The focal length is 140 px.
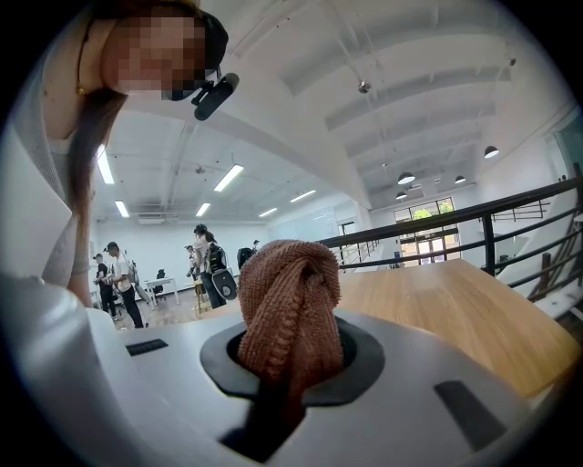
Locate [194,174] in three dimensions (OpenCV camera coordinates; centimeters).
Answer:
(-315.1, -190.1, 355.2)

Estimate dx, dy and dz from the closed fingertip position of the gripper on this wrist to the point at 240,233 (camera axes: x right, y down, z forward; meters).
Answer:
(-3.004, -0.183, 7.117)

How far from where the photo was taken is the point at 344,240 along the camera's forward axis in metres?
0.983

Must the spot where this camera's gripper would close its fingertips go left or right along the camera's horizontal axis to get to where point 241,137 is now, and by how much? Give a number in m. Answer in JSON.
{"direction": "left", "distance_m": 0.540}

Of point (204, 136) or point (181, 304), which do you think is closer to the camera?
point (204, 136)

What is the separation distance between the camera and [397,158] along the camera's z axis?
418.0 cm

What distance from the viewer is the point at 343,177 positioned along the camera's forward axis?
3354 mm

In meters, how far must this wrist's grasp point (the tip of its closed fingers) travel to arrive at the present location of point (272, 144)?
1.725

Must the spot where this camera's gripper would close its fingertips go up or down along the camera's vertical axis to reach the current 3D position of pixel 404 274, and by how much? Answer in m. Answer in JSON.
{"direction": "down", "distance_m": 0.160}

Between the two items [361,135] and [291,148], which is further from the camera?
[361,135]

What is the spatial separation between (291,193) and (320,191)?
1.318m

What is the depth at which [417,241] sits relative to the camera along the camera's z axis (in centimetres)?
622.4

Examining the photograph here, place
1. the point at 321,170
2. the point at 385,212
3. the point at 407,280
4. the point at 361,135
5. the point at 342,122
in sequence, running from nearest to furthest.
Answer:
the point at 407,280
the point at 321,170
the point at 342,122
the point at 361,135
the point at 385,212

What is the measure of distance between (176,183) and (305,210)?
5265mm

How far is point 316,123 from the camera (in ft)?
8.480

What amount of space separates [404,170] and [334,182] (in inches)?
191.73

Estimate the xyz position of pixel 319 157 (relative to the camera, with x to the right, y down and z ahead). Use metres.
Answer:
(0.427, -1.389, 2.246)

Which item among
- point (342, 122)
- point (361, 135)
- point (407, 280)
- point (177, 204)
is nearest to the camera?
point (407, 280)

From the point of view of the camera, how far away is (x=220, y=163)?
11.598 ft

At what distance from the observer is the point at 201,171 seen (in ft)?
8.321

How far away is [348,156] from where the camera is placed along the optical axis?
13.629 ft

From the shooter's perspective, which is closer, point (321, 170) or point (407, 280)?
point (407, 280)

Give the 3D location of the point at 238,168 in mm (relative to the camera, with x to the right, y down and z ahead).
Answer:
(-1283, -1512, 2800)

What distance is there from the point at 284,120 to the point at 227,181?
226.3 cm

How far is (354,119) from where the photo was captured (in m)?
2.714

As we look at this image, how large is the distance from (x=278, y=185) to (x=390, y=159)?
471.1cm

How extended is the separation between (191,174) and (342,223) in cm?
626.2
